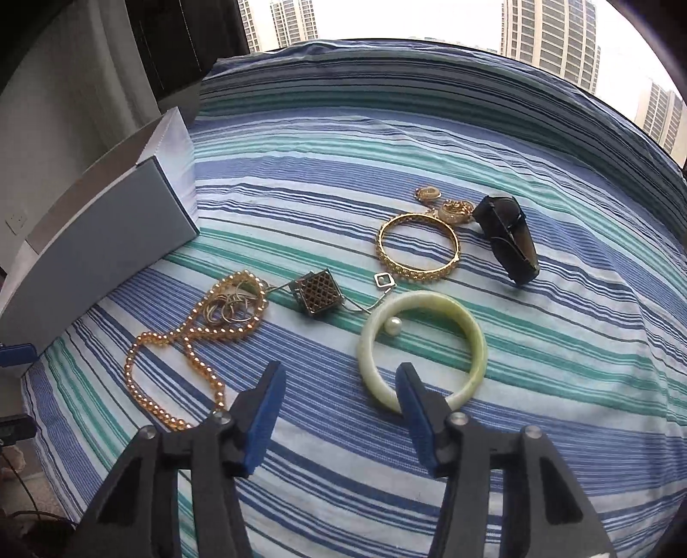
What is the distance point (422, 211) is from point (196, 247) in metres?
0.216

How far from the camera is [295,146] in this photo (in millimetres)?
315

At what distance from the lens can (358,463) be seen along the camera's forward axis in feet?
0.400

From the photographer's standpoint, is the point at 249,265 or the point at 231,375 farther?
the point at 249,265

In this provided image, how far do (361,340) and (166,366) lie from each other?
0.486 feet

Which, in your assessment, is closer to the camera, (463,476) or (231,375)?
(463,476)

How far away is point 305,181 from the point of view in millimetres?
261

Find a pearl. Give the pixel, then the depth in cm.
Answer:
[393, 327], 15.7 cm

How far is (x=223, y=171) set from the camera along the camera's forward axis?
31.0cm

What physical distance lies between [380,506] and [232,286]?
18.3 centimetres

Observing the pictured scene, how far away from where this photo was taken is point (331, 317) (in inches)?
6.79

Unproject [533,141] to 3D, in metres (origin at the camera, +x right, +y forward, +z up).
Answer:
(0.322, 0.292, 0.259)

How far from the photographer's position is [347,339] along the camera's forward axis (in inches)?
6.43

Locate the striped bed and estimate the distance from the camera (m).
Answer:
[537,386], 0.126 m

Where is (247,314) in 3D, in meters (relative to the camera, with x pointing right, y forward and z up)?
(-0.065, 0.180, -0.013)

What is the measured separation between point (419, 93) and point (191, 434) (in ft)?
1.663

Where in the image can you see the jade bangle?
(423,350)

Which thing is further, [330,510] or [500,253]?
[500,253]

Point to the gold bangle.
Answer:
(419, 248)

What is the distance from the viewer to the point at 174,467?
62mm

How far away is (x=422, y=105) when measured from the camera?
34.7 centimetres
